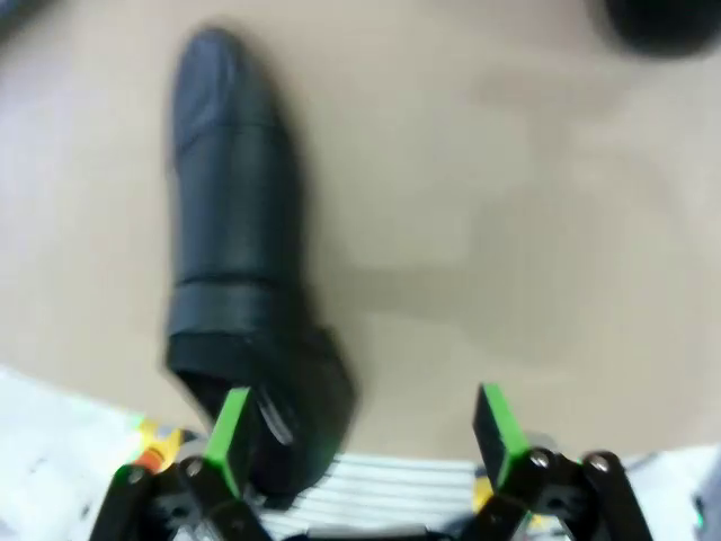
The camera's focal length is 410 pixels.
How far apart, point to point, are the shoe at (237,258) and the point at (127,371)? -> About 24.7 cm, straight-line.
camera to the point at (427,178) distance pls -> I'd say 21.7 cm.
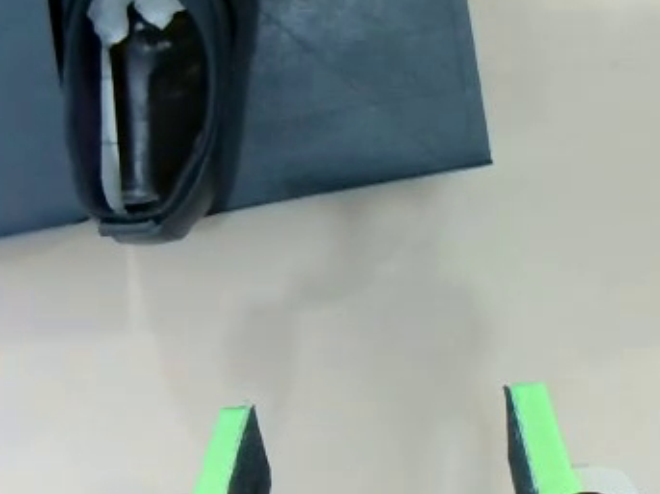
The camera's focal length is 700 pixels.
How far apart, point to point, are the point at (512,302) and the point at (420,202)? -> About 8.5 cm, straight-line.
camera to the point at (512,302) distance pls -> I'd say 42.7 cm.
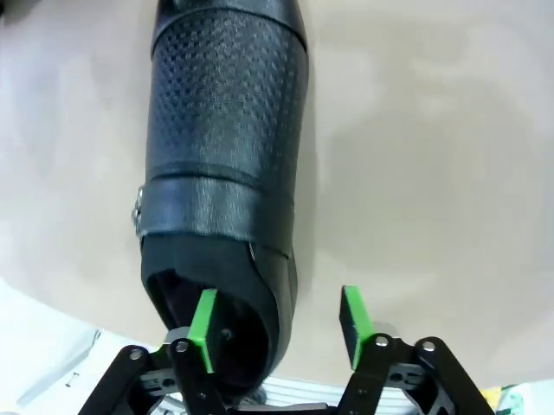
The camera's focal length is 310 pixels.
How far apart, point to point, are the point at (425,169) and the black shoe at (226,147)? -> About 11.8 cm, straight-line.
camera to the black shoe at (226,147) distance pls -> I'd say 12.2 cm.
